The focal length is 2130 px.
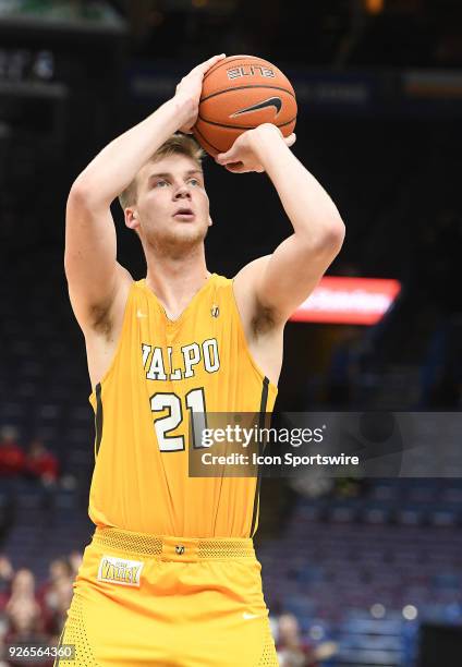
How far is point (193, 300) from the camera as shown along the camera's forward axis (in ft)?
19.8

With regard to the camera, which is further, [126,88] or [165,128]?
[126,88]

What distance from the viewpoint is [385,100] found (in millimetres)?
32374

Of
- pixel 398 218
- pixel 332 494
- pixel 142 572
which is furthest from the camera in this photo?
pixel 398 218

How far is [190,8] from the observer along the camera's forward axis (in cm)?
3510

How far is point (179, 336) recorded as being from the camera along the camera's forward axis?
593 centimetres

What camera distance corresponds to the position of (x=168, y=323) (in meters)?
5.97

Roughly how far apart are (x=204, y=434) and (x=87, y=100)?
36544 millimetres

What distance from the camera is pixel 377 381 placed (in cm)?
3317

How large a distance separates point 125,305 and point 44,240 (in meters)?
33.2

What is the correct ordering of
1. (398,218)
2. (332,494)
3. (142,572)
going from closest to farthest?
(142,572), (332,494), (398,218)

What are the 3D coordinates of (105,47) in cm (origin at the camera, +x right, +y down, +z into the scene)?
(-210, -477, 3547)

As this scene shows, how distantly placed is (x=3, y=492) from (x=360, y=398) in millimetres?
7589

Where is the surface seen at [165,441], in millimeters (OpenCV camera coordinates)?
(-178, 293, 5746)

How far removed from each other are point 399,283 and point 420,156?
5314 millimetres

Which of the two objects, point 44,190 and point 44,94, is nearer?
point 44,94

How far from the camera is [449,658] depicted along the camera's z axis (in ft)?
45.4

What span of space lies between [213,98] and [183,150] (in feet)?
0.58

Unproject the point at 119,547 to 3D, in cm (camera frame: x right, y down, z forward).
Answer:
(-30, 58, 572)

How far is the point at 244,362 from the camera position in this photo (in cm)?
587

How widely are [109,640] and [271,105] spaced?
1.69 meters

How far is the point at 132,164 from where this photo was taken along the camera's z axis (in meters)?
5.61

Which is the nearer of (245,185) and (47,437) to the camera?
(47,437)
